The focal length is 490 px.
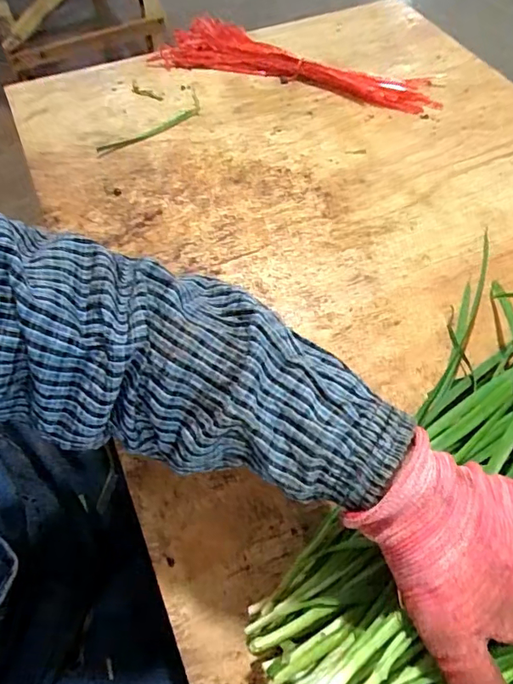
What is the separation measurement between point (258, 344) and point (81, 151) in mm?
427

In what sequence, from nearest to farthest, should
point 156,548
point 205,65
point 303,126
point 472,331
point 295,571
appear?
1. point 295,571
2. point 156,548
3. point 472,331
4. point 303,126
5. point 205,65

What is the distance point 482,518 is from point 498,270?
0.993ft

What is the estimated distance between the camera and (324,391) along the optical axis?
0.832 ft

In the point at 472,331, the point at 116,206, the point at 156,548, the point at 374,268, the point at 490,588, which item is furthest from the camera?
the point at 116,206

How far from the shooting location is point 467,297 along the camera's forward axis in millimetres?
443

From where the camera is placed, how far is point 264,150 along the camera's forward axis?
55.8 centimetres

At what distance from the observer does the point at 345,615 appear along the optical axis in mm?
273

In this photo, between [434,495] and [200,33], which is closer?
[434,495]

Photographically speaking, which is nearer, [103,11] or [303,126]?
[303,126]

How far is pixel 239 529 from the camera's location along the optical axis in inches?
13.43

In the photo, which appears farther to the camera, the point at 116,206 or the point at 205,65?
the point at 205,65

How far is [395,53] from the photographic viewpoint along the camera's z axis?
650 mm

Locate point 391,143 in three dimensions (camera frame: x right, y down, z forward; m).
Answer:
(0.154, -0.227, 0.561)

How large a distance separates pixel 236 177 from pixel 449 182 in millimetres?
229

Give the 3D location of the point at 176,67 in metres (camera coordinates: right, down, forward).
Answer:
(-0.103, -0.352, 0.628)

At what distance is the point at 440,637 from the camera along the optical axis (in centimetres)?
21.4

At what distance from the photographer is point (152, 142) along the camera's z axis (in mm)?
560

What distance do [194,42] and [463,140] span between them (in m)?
0.366

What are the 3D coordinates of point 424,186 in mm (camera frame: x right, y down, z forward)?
(179, -167, 524)

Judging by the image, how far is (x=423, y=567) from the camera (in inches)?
8.75

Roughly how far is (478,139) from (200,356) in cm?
48.3

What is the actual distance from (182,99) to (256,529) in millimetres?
507
